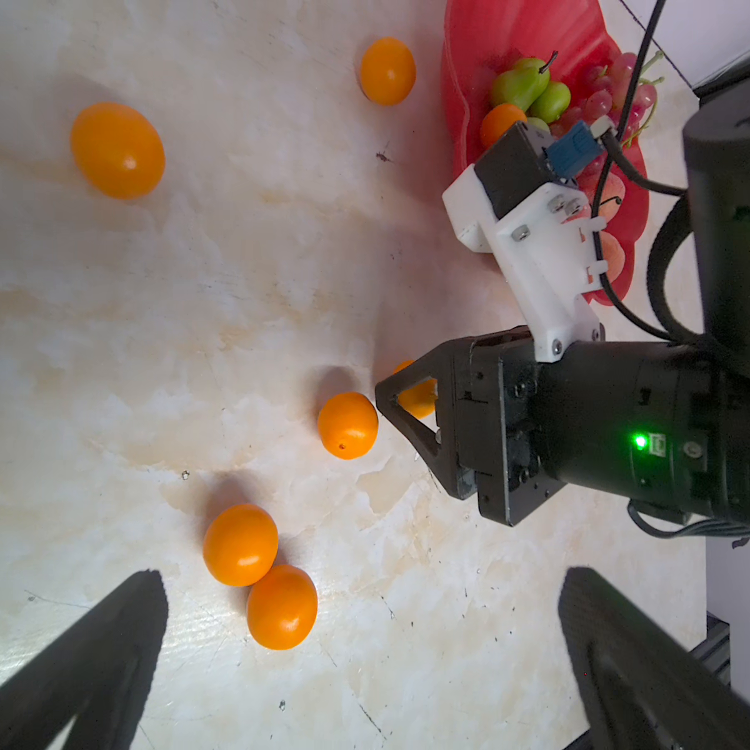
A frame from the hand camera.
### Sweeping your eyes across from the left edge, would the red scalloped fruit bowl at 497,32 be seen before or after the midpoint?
After.

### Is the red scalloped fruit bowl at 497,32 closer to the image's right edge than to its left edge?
Yes.

